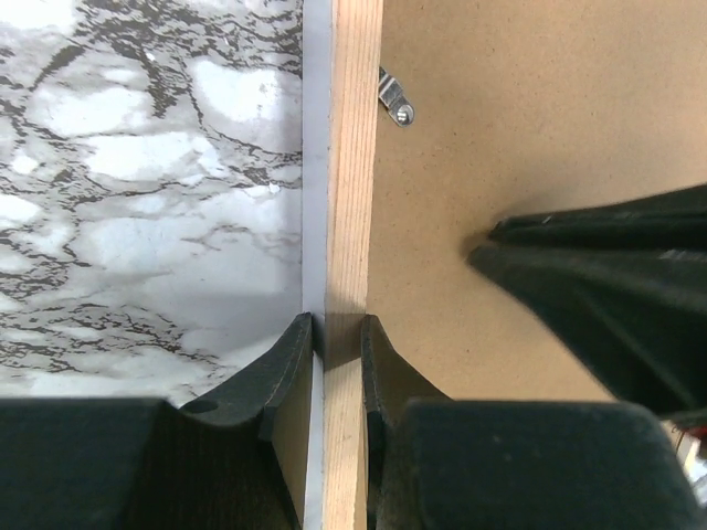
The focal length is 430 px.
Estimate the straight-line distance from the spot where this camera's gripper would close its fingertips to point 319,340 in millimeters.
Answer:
10

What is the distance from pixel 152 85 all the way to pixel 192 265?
51 millimetres

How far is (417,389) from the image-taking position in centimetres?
8.3

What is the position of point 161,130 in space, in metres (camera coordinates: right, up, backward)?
(-0.053, 0.038, -0.116)

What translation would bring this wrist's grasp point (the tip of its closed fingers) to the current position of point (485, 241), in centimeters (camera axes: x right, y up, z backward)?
(5.7, 3.0, -2.2)

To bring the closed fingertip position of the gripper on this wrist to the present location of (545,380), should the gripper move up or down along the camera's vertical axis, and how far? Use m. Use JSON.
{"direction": "down", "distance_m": 0.038}

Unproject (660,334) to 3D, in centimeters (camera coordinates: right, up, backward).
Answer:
(8.9, -1.9, -12.5)

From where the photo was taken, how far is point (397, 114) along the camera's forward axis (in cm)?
13.6

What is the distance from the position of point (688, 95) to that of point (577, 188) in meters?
0.078

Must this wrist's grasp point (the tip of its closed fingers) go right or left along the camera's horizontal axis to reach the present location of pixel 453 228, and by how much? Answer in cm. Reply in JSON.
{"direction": "right", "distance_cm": 4.3}

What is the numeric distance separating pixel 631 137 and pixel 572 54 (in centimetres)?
5.6

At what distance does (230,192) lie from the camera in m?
0.130

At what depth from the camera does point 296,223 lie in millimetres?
143

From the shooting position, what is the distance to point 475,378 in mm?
197

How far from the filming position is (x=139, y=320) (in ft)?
0.428

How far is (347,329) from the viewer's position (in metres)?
0.142

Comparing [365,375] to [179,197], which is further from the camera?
[179,197]

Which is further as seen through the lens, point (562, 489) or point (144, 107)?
point (144, 107)

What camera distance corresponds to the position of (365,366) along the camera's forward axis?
98mm

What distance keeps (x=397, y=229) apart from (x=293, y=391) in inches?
3.03

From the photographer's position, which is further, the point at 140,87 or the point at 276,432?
the point at 140,87

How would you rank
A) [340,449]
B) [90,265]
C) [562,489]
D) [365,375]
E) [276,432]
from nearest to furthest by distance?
[562,489]
[276,432]
[365,375]
[90,265]
[340,449]

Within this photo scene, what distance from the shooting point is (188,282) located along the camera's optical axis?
0.133 metres

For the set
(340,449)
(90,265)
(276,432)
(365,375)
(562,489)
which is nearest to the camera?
(562,489)

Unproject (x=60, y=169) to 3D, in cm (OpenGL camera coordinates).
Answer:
(-7.5, 2.6, -10.9)

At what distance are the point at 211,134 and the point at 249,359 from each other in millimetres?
76

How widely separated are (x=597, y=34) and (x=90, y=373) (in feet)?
0.697
